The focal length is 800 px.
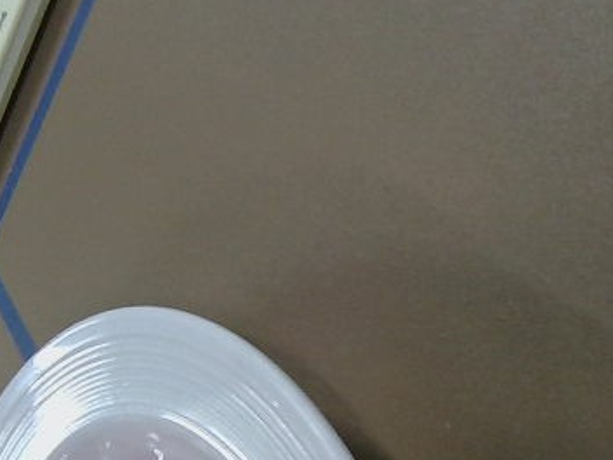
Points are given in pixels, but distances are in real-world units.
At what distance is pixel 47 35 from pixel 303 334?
0.704 ft

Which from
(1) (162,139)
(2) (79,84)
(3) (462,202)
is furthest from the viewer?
(2) (79,84)

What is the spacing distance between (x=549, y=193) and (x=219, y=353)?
0.084 metres

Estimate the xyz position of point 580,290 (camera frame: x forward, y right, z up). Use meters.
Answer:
(0.165, 0.057, -0.013)

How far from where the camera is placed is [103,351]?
22.3 cm

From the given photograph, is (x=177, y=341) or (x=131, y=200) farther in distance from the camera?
(x=131, y=200)

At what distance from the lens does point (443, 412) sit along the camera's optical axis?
0.182m

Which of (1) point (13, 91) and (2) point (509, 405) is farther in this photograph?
(1) point (13, 91)

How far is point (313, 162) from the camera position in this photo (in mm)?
228

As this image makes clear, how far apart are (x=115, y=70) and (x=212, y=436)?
0.176m

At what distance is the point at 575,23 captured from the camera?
0.586 ft

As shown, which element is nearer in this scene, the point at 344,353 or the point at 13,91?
the point at 344,353

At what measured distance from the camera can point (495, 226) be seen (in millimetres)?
182

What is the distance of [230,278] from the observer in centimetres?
24.4

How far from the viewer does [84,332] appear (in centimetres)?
23.1

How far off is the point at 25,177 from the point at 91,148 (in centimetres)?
5.3

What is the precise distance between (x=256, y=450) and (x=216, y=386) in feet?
0.067

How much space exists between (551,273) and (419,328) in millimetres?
36

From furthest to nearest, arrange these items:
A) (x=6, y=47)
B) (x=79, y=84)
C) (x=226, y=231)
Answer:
(x=6, y=47)
(x=79, y=84)
(x=226, y=231)

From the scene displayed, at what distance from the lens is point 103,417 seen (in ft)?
0.728

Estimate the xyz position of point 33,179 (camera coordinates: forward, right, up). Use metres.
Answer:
(0.347, -0.116, 0.021)

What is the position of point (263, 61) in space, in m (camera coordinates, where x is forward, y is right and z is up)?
(0.253, -0.013, 0.052)

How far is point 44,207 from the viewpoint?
0.337 metres
